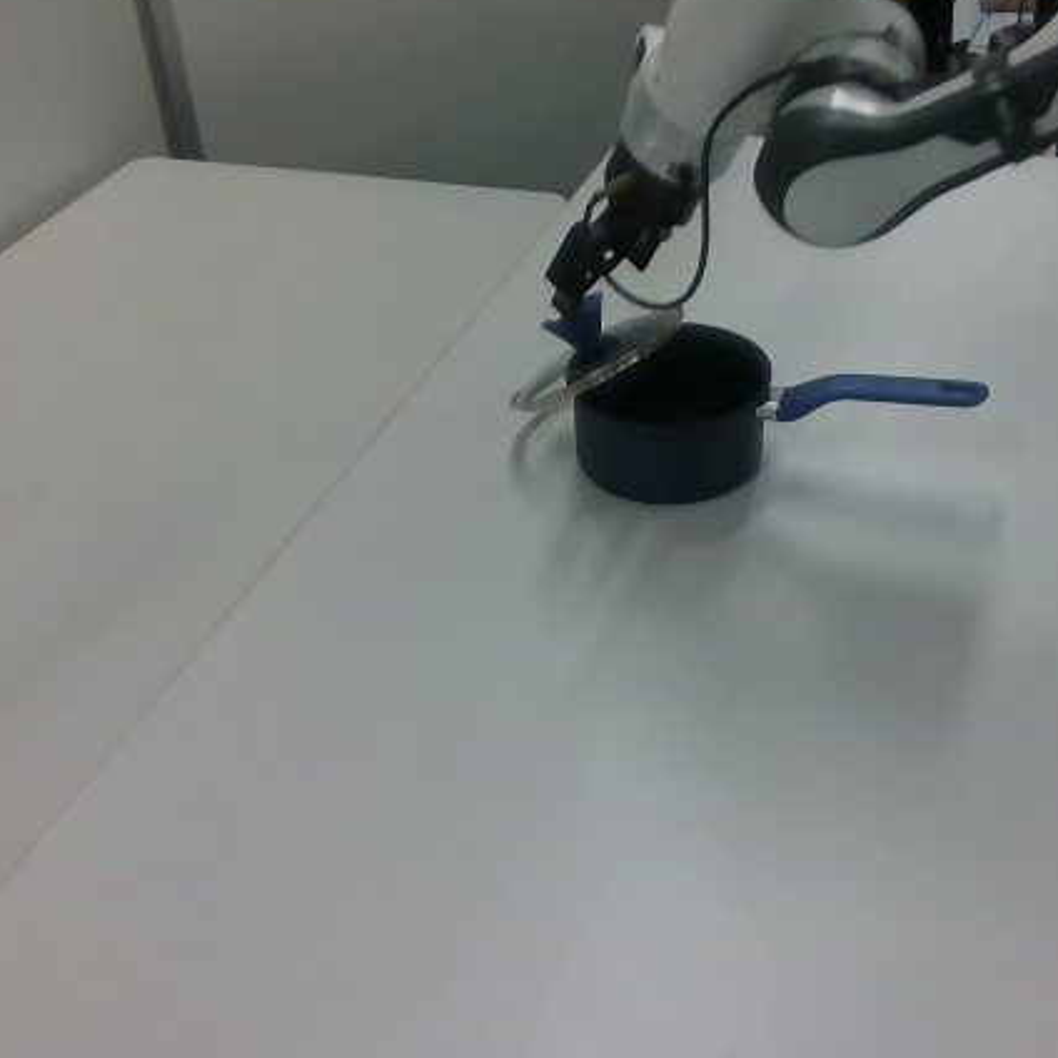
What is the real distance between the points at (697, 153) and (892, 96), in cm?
14.7
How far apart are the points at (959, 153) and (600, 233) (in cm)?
29.2
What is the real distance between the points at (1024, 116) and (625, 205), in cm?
31.2
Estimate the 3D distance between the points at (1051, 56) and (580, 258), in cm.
37.3
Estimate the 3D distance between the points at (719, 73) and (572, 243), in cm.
18.7
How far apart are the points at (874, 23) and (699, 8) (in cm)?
11.4
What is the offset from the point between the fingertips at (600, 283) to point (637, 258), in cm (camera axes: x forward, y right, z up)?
1.9, 3.2, 2.4
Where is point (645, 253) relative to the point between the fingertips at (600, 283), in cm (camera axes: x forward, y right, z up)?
0.9, 3.7, 2.6
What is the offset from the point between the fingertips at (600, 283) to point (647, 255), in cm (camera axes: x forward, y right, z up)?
0.9, 3.9, 2.4
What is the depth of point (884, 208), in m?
0.956
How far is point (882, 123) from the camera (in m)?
0.929
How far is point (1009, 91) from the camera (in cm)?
89.3
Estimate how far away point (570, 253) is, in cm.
113.8
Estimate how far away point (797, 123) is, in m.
0.955
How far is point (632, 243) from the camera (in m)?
1.155
